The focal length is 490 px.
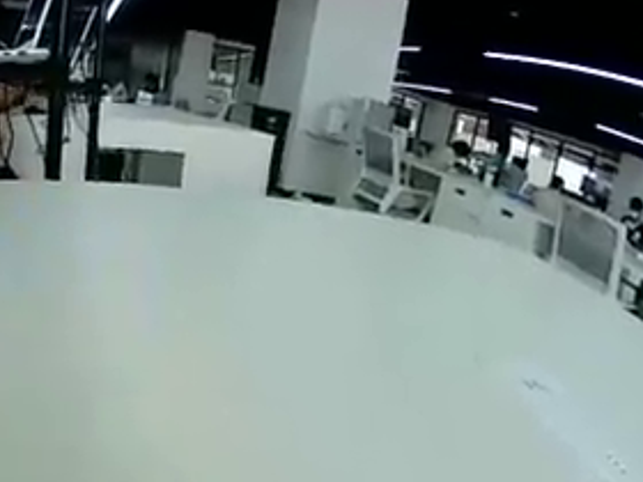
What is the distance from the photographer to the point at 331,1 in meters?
3.874

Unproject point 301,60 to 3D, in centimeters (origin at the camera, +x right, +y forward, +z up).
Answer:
(-10.3, 398.1, 160.2)

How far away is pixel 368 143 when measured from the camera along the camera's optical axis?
324.9 centimetres

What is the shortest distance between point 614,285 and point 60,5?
2.094 metres

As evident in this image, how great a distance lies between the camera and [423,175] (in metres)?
3.030

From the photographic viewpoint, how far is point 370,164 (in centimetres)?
321.2

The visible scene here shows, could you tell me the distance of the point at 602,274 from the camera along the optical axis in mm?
1820

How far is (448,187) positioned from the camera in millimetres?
2785

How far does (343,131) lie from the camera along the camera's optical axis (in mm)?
3818

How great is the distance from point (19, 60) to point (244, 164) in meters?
1.397

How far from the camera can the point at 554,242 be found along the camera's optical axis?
2067 mm

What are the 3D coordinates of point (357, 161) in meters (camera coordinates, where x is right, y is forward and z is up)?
(0.284, 3.601, 0.611)

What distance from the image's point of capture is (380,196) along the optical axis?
10.019 feet

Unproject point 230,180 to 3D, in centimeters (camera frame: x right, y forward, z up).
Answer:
(-37.7, 198.9, 26.6)
